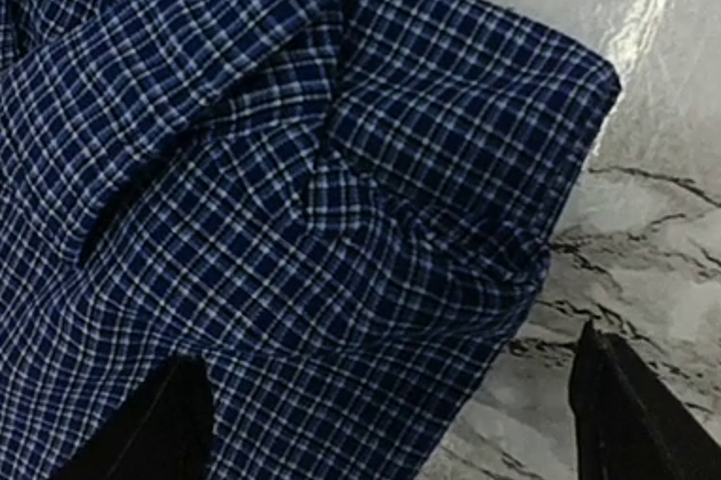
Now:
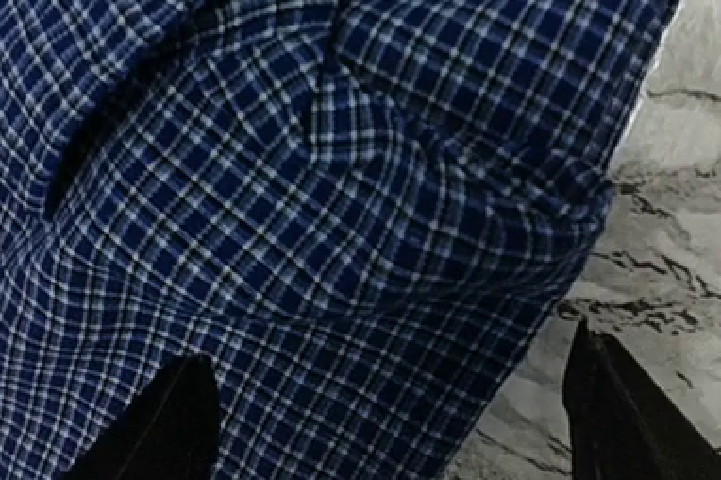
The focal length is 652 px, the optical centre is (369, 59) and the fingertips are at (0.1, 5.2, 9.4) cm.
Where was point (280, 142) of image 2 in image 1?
[283, 212]
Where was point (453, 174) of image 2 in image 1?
[422, 247]
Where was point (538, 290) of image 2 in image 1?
[490, 333]
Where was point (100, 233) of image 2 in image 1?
[132, 282]
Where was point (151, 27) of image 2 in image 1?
[178, 117]
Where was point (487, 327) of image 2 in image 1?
[449, 362]
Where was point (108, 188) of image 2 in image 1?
[138, 245]
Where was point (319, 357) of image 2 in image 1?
[310, 384]
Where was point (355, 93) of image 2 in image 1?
[345, 175]
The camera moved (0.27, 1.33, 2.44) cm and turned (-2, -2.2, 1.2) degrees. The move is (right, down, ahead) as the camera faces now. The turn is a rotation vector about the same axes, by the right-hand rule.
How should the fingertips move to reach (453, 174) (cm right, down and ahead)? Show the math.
Match in image 1: (422, 247)
Lens distortion: too large to triangulate
Depth by eye ~ 9.0 cm
Right of the camera = (x - centre x) * depth / focal length = (453 - 369) * 9.0 / 652 = 1.2 cm
Down from the camera = (y - centre y) * depth / focal length = (174 - 59) * 9.0 / 652 = 1.6 cm
From the fingertips = (right, down, depth) - fingertips = (1.2, 1.6, 9.0) - (0.1, 5.2, 9.4) = (1.1, -3.6, -0.4) cm
Is that point where the fingertips would close? no
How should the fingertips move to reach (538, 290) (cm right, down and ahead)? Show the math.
Match in image 1: (490, 333)
Lens distortion: too large to triangulate
Depth by eye ~ 10.2 cm
Right of the camera ~ 2.8 cm
Down from the camera ~ 3.9 cm
From the fingertips = (right, down, depth) - fingertips = (2.8, 3.9, 10.2) - (0.1, 5.2, 9.4) = (2.7, -1.3, 0.8) cm
Is that point where the fingertips would close? maybe
